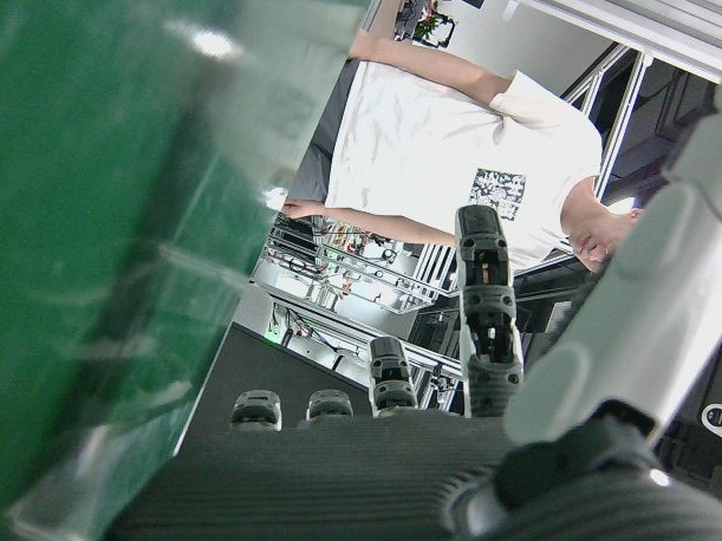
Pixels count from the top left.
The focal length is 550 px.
Compare the depth of pixel (x=232, y=134) and pixel (x=177, y=70). Which is farther? Answer in a sentence. -> Pixel (x=232, y=134) sits farther back.
When you look at this photo, can you tell me which of the two, pixel (x=691, y=62) or pixel (x=372, y=103), is positioned farther away from the camera that took it? Answer in a sentence. -> Pixel (x=372, y=103) sits farther back.
At what distance from the camera does pixel (x=26, y=145) appear, in m? Tell me briefly. -> Close to 0.066m.
What is the Euclidean distance between pixel (x=691, y=62) and pixel (x=372, y=103), in m? Tell me briefly. -> Around 0.881m, point to point.
Of pixel (x=285, y=163) and pixel (x=167, y=57), is the latter farther from the camera? (Y/N) -> N
How far do you reckon pixel (x=26, y=145) is from pixel (x=285, y=163), in m? Tell me briefly. -> 0.150m or so.
